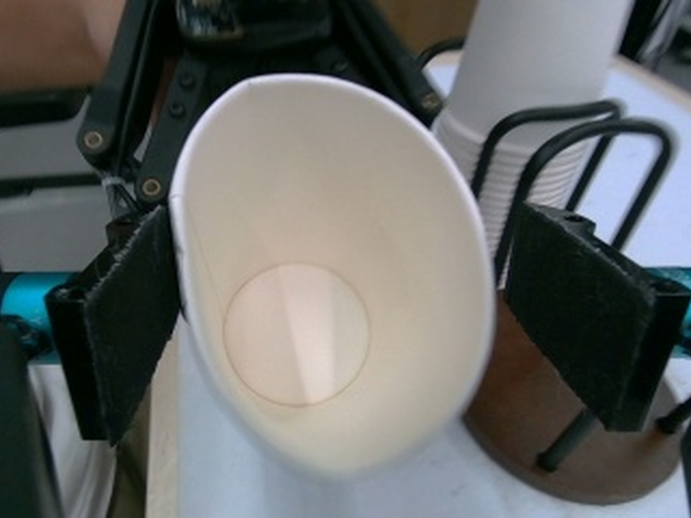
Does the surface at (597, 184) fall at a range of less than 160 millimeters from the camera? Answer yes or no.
no
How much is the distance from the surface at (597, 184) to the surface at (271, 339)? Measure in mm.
347 millimeters
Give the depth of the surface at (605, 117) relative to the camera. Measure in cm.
21 centimeters
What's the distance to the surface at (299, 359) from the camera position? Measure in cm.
15 centimeters
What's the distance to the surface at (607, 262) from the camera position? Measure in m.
0.08 meters
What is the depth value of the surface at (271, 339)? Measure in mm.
152 millimeters
